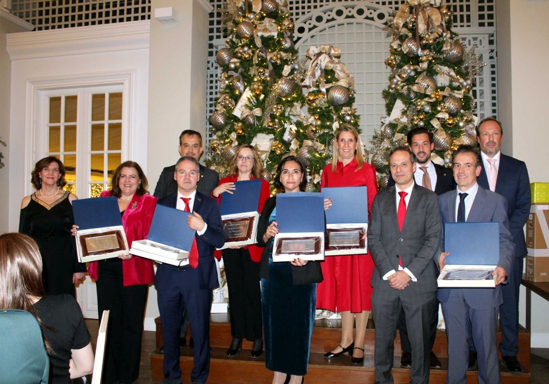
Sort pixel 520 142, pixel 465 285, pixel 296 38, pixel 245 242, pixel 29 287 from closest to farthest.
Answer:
1. pixel 29 287
2. pixel 465 285
3. pixel 245 242
4. pixel 520 142
5. pixel 296 38

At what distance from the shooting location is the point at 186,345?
3.79 metres

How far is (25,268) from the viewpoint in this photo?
4.89 feet

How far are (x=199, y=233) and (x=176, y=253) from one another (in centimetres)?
26

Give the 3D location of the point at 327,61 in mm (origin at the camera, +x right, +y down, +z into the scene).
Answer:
(546, -1334, 4473)

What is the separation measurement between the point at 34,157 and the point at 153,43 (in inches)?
87.7

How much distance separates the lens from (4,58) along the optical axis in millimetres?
5668

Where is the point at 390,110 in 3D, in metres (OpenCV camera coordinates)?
(1.25, -0.89, 4.73)

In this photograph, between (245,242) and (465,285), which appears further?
(245,242)

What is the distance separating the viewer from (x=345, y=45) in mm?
5496

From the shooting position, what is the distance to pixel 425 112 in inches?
173

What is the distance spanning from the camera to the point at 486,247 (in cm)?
267

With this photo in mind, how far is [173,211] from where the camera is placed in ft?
9.46

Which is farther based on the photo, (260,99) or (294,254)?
(260,99)

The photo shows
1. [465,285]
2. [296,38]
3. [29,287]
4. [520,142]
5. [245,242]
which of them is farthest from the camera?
[296,38]

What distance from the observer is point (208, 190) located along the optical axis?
3770 mm

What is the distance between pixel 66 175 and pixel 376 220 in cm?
451

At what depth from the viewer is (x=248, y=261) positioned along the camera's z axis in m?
3.41

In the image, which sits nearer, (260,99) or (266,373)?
(266,373)

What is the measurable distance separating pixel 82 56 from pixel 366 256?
14.7ft

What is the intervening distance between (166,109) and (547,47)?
418 centimetres

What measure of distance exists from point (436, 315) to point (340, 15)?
13.4 ft

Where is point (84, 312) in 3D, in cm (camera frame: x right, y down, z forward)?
(-242, 154, 556)
